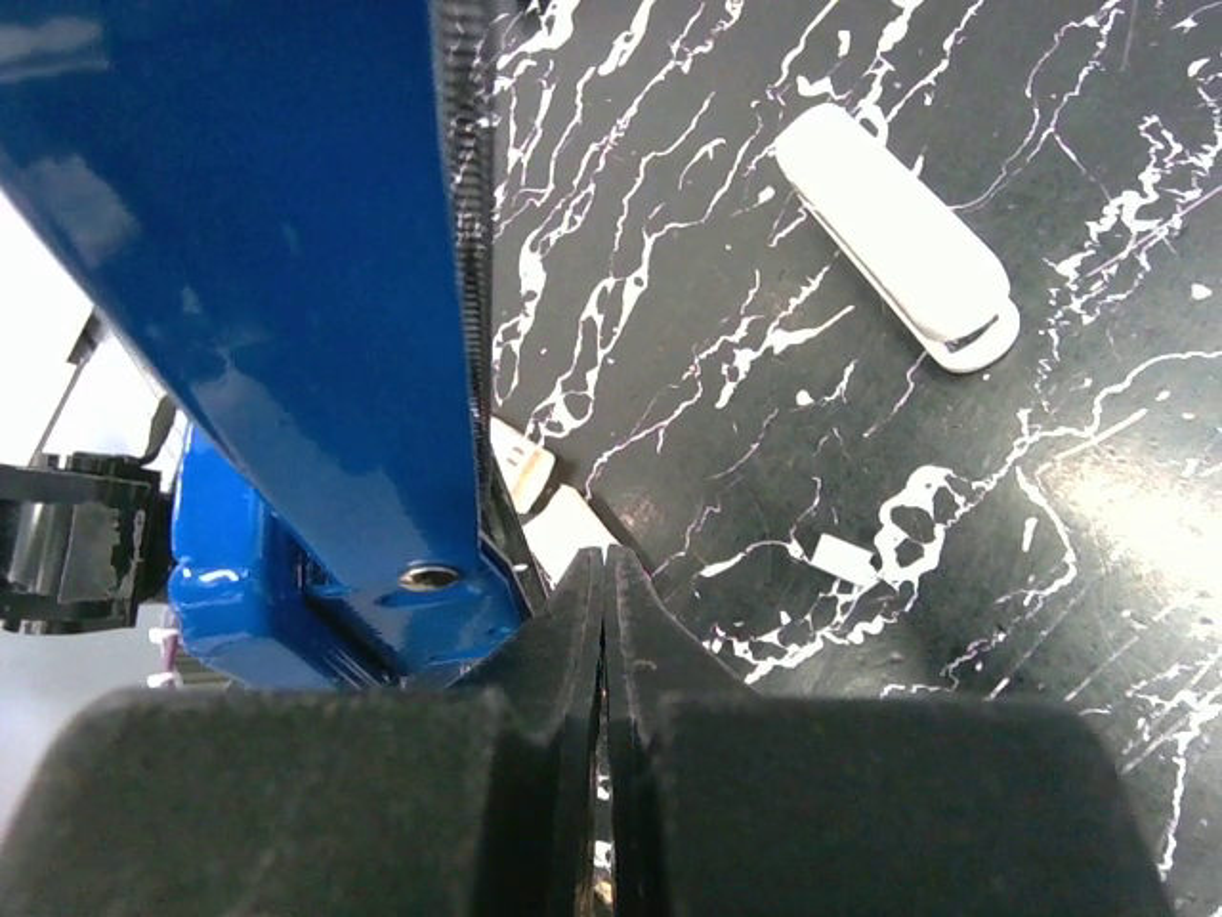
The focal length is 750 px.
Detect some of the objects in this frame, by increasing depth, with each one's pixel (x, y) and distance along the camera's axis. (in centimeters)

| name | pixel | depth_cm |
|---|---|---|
| white plastic adapter | [946, 285] | 22.1 |
| white plastic adapter | [835, 556] | 27.2 |
| white plastic adapter | [568, 526] | 31.8 |

